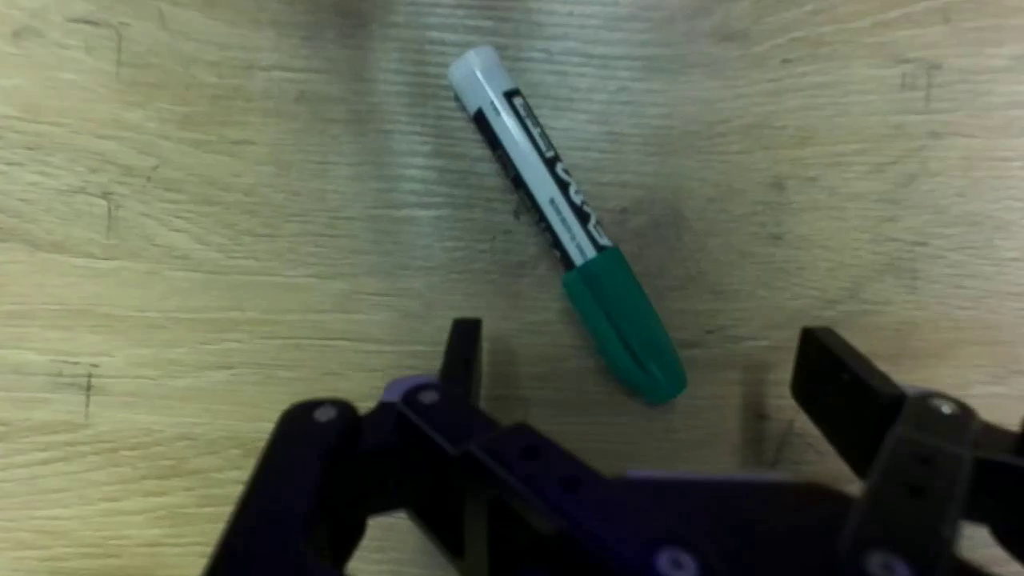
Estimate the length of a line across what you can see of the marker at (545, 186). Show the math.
Actual size ≈ 12.6 cm
Opposite edges: (469, 51), (666, 401)
Size in pixels = √((666 - 469)² + (401 - 51)²) = 402 px
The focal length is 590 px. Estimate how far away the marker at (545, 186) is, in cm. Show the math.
Depth = focal length · actual size / size in pixels = 590 · 12.6 / 402 = 18.5 cm
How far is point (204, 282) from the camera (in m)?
0.206
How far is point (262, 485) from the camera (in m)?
0.090
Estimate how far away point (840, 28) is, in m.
0.197
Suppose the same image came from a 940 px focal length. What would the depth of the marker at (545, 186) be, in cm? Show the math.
Depth = focal length · actual size / size in pixels = 940 · 12.6 / 402 = 29.5 cm
